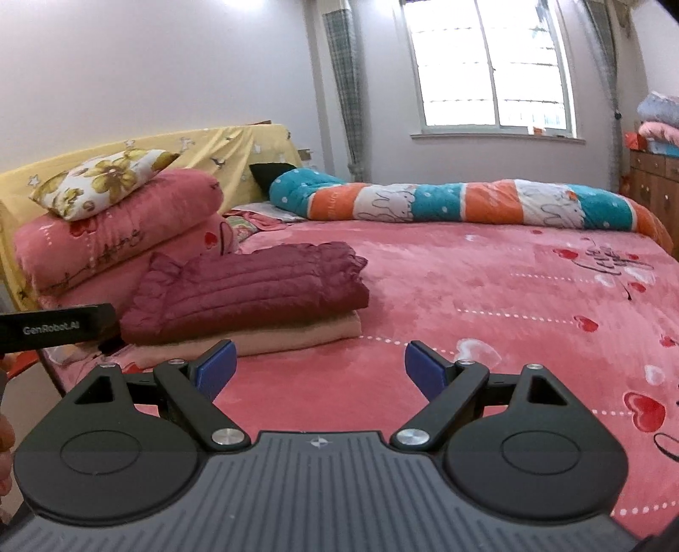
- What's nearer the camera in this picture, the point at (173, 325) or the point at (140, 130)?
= point at (173, 325)
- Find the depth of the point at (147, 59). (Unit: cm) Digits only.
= 110.7
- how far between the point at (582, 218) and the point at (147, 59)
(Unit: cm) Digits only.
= 204.2
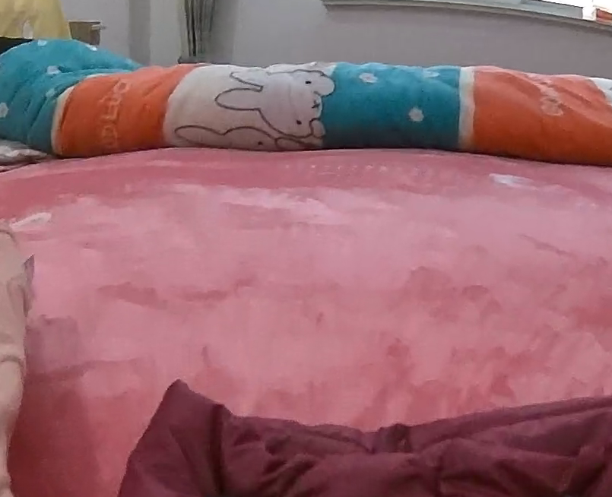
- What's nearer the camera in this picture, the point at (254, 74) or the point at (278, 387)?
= point at (278, 387)
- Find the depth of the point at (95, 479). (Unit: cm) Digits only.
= 19.4
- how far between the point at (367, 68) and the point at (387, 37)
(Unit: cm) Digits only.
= 134.1
